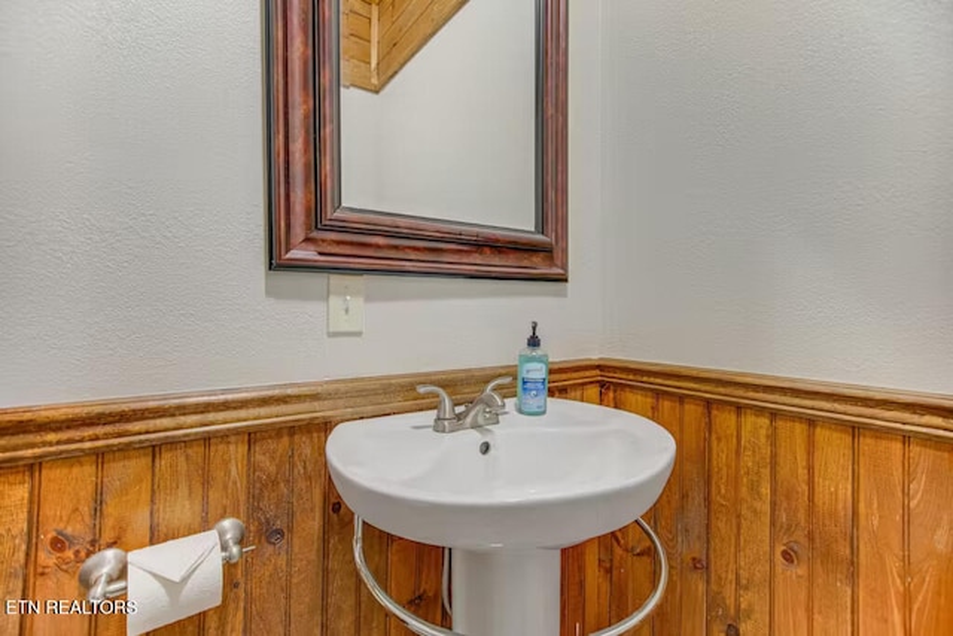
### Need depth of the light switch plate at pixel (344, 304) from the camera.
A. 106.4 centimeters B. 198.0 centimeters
A

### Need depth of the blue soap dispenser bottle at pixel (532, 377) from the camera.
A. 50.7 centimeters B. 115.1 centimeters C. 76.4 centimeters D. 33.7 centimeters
B

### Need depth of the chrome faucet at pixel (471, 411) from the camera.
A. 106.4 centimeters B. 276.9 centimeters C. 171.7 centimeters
A

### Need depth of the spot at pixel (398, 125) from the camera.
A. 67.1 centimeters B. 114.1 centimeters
B

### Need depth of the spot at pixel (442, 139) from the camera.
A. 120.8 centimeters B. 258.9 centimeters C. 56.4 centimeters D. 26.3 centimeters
A

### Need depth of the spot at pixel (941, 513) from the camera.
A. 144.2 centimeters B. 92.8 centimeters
B

